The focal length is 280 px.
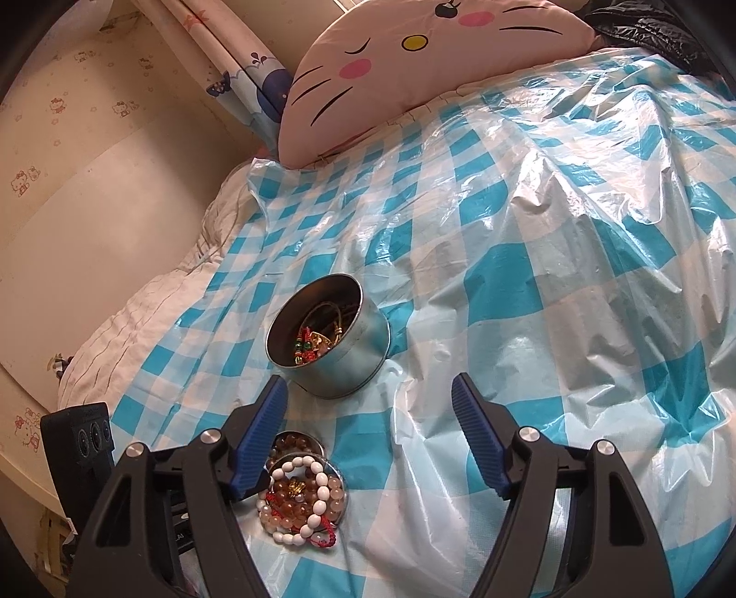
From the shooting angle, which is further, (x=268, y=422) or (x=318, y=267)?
(x=318, y=267)

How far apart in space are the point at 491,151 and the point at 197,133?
123.0 centimetres

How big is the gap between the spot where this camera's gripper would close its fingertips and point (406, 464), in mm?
55

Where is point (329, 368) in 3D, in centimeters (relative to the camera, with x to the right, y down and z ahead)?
(-2.9, 4.3, 19.9)

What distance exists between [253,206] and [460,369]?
71.3 centimetres

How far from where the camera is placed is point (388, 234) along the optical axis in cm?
32.2

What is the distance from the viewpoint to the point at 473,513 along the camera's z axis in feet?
0.323

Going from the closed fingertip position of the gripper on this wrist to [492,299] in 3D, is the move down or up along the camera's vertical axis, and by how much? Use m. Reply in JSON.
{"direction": "up", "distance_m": 0.043}

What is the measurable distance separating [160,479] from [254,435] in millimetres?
36

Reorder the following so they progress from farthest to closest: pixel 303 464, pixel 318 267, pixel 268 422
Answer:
pixel 318 267 → pixel 303 464 → pixel 268 422

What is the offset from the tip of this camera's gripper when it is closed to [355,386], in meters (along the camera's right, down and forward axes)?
(-0.012, 0.025, 0.089)

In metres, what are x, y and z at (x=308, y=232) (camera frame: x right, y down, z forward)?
(-0.113, -0.143, 0.506)

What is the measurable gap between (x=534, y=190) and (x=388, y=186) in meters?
0.297

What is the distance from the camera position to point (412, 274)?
260mm

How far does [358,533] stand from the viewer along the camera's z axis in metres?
0.120

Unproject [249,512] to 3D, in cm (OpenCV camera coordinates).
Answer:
(-9.0, 15.3, 15.8)

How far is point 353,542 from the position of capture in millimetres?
116

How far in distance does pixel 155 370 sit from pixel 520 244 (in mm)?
519

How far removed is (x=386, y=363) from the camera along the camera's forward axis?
0.727ft

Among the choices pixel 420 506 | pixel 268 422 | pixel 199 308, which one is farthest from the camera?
pixel 199 308

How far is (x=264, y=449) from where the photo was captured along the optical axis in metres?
0.084

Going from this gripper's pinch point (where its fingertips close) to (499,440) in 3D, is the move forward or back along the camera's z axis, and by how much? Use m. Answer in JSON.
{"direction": "back", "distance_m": 0.058}

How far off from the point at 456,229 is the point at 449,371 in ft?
0.453

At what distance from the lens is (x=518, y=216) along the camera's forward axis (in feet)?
0.626

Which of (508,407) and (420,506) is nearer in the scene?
(420,506)

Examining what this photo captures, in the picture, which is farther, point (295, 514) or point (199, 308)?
point (199, 308)

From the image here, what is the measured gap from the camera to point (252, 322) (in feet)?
1.262
